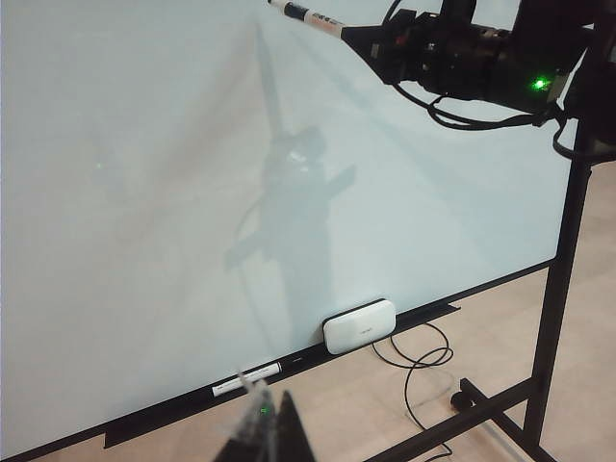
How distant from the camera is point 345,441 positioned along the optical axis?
4.439 feet

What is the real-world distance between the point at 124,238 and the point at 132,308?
0.099 metres

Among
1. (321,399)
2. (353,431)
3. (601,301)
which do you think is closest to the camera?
(353,431)

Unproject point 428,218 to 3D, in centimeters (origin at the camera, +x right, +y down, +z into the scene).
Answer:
(18.7, -2.2, 72.8)

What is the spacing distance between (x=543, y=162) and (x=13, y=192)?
80.4 centimetres

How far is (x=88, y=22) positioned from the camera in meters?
0.445

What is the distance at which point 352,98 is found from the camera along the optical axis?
594 millimetres

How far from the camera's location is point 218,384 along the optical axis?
0.667 meters

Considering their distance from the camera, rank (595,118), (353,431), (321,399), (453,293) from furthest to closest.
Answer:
(321,399), (353,431), (453,293), (595,118)

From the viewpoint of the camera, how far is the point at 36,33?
430mm

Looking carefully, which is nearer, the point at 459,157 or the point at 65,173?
the point at 65,173

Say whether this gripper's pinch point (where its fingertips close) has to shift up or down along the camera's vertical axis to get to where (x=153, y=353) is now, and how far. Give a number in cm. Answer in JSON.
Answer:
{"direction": "down", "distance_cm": 13.1}

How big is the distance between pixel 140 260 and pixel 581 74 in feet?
1.643

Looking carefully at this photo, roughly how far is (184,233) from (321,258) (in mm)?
210

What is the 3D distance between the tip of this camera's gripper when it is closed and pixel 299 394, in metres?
1.547

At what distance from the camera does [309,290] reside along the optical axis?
0.679 meters

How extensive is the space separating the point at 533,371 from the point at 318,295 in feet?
2.300

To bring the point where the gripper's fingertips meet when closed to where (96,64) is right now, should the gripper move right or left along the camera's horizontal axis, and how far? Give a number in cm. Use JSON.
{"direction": "left", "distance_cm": 22.1}

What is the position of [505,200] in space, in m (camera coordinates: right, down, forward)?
(0.339, -0.056, 0.786)

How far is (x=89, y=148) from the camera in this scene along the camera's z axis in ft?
1.597

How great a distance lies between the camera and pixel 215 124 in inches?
20.98

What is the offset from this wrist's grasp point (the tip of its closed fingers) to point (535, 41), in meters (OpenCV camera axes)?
(0.171, -0.178, 0.229)

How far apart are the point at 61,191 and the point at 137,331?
0.209m

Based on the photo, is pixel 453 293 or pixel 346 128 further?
pixel 453 293

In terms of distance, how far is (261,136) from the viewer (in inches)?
22.10

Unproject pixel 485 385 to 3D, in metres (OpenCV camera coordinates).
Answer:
(0.574, 0.521, 1.491)

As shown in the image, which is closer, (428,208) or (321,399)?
(428,208)
